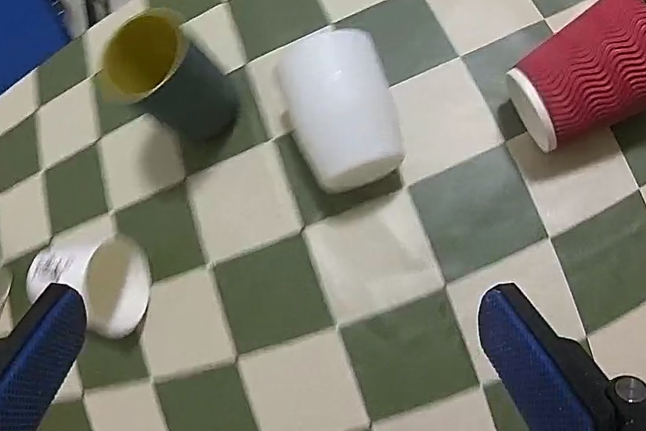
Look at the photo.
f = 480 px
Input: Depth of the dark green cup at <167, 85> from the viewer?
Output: 30.1 cm
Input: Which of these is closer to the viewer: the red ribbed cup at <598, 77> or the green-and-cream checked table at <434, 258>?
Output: The red ribbed cup
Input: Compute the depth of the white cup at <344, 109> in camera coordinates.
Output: 29.3 cm
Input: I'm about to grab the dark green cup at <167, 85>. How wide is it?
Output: 5.9 cm
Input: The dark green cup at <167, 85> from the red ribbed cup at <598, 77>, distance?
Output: 27.0 cm
